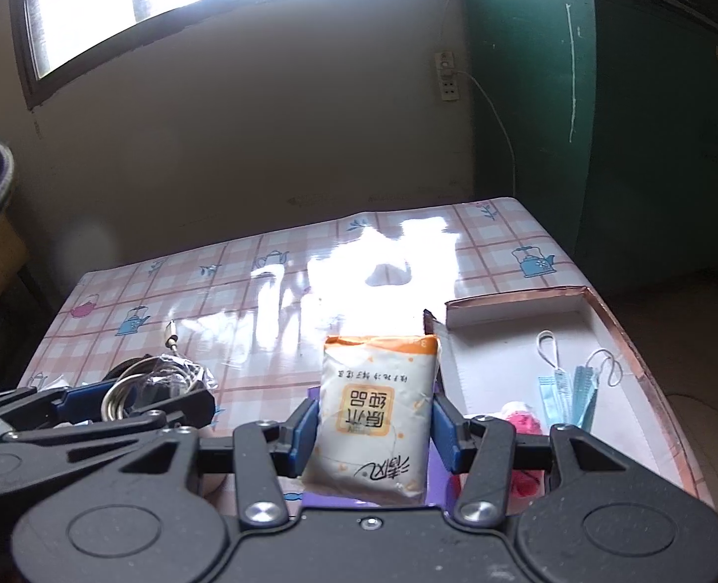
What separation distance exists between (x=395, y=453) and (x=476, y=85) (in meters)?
1.115

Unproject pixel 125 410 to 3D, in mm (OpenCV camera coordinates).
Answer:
(-129, 62, 165)

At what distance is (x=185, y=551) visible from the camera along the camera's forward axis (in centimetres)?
4.1

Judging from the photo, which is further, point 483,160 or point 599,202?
point 483,160

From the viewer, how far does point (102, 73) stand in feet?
2.515

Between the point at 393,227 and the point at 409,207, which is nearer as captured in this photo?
the point at 393,227

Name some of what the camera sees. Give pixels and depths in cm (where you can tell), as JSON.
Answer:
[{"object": "purple pack", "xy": [320, 499]}, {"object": "box", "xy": [614, 328], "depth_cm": 30.6}]

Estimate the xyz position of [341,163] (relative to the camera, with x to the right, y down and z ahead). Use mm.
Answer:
(-57, -407, 1116)

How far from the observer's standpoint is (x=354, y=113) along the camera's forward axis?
1022 millimetres

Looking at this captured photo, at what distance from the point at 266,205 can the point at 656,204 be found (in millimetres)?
1132

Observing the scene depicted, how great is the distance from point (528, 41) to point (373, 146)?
58.7 centimetres

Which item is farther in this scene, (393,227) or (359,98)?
(359,98)

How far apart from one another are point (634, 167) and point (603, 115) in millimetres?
156

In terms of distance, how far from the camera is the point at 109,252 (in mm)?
1123

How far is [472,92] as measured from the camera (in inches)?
39.09

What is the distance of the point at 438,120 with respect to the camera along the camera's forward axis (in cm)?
105.9

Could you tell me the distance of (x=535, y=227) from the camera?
514mm

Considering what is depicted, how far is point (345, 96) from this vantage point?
98.5cm
